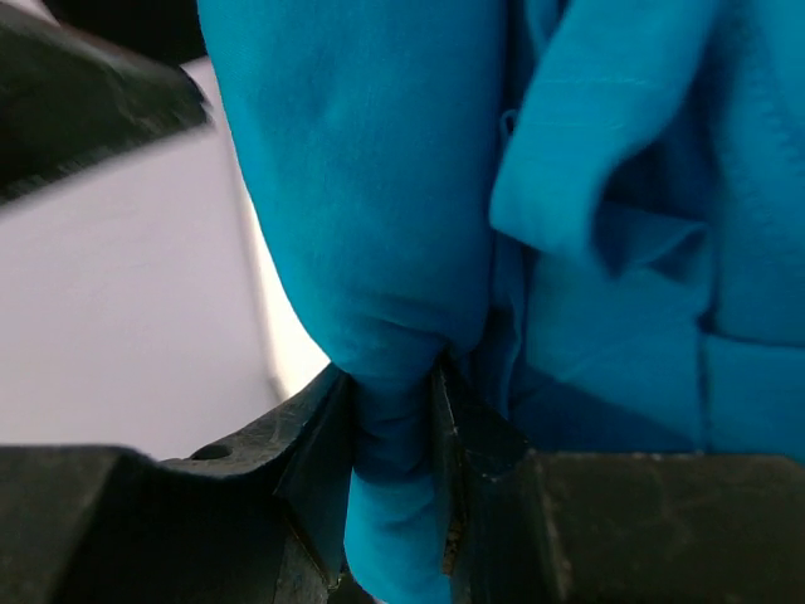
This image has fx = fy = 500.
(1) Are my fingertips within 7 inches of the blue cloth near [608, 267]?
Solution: Yes
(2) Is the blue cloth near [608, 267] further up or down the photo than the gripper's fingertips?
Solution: Up
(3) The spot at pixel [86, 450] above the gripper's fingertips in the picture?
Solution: No
